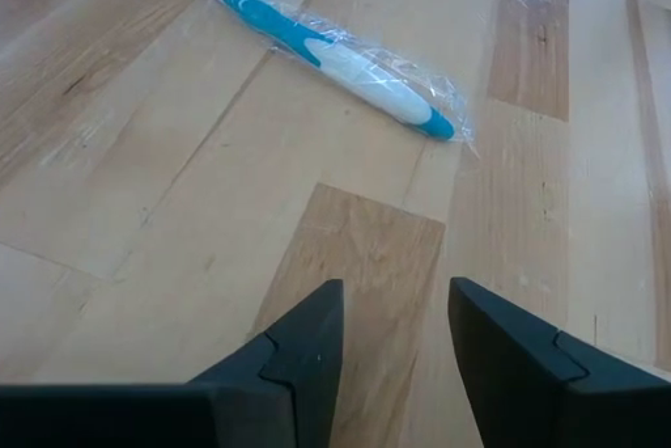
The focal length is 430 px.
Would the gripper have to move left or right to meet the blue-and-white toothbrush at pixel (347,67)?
Relative to my fingers, the blue-and-white toothbrush at pixel (347,67) is on my left.
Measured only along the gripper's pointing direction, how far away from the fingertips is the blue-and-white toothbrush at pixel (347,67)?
The forward offset of the blue-and-white toothbrush at pixel (347,67) from the gripper's fingertips along the gripper's axis is 0.085 m.
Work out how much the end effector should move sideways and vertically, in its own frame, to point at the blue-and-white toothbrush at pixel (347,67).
The sideways and vertical offset from the gripper's axis to the blue-and-white toothbrush at pixel (347,67) is 0.017 m to the left and 0.054 m up.
